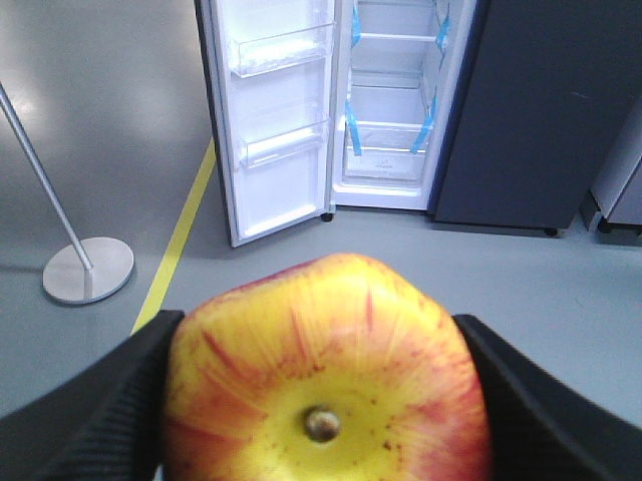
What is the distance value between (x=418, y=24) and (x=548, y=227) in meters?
0.87

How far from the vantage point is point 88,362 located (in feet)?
4.47

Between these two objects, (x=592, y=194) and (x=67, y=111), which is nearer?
(x=592, y=194)

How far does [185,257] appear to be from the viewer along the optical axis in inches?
65.37

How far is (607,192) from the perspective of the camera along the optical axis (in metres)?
1.70

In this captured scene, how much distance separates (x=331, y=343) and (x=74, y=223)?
1.90 meters

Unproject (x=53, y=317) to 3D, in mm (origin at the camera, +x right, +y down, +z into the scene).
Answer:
(-784, 273, 1474)

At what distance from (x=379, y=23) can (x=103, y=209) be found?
122.3cm

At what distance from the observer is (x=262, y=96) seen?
4.316 feet

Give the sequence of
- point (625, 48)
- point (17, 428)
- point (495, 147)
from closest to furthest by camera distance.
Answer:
point (17, 428), point (625, 48), point (495, 147)

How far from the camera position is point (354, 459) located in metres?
0.09

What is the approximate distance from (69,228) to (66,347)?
340 mm

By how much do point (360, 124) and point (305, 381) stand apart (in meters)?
1.60

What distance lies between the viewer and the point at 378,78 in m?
1.93

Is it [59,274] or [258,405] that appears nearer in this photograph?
[258,405]

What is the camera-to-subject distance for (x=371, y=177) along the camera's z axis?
5.921 ft

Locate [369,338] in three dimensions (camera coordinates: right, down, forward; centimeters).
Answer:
(0.9, 2.1, 9.1)

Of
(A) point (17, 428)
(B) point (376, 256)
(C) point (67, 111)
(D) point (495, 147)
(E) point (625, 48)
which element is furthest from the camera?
(C) point (67, 111)

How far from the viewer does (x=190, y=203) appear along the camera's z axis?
6.103 feet

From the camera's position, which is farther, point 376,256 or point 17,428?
point 376,256

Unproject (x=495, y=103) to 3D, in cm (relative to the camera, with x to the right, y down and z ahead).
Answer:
(51.0, -35.3, 144.3)

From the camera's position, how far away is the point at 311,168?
5.232 ft
